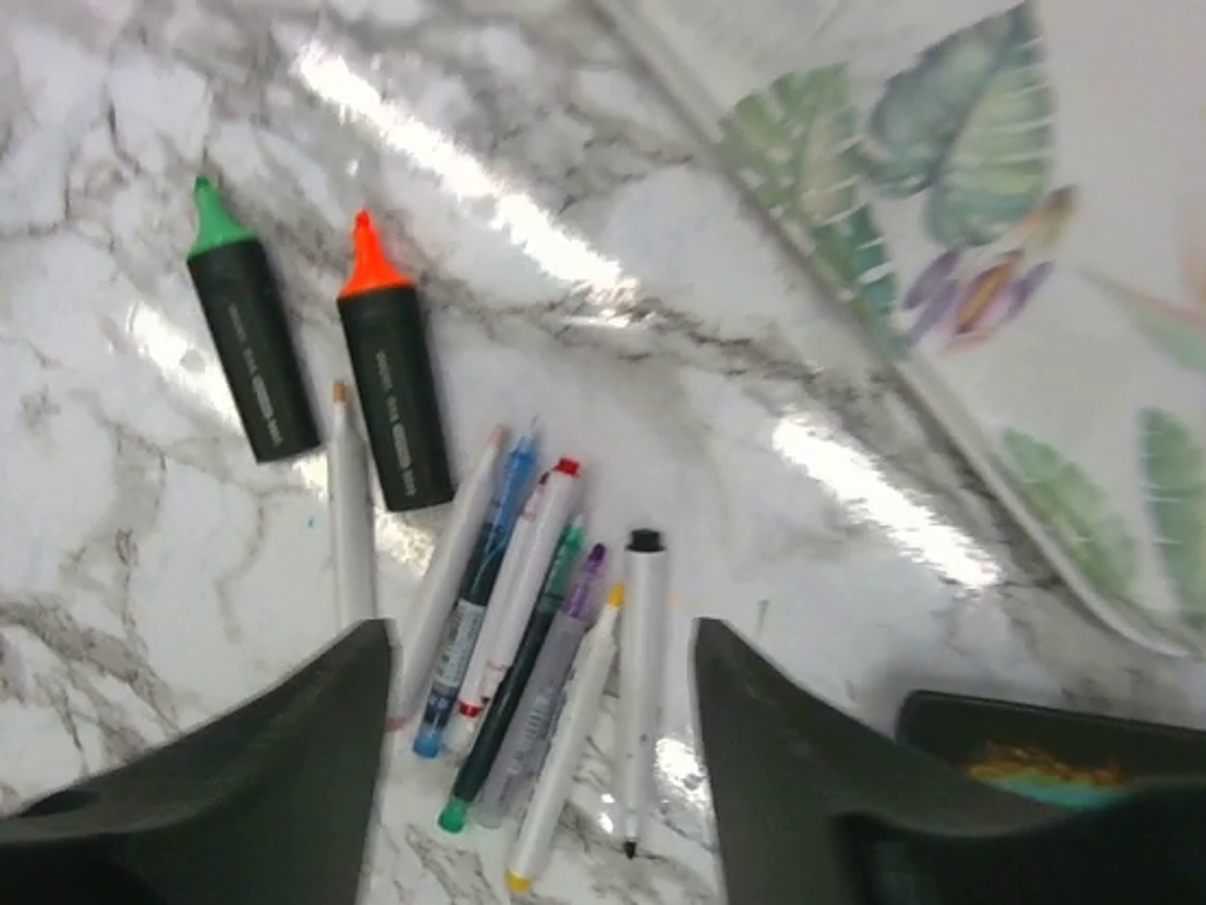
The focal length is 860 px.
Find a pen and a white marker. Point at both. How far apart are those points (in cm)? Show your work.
Pen: pixel (535, 834), depth ≈ 29.1 cm
White marker: pixel (424, 626), depth ≈ 29.0 cm
Gap across the image ≈ 8.0 cm
Depth gap = 29.1 - 29.0 = 0.1 cm
Distance = √(gap across the image² + depth gap²) = √(8.0² + 0.1²) = 8.0 cm
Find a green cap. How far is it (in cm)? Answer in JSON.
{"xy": [219, 230], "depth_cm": 28.3}
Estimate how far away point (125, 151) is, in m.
0.30
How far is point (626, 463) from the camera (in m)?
0.29
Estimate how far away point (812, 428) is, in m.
0.28
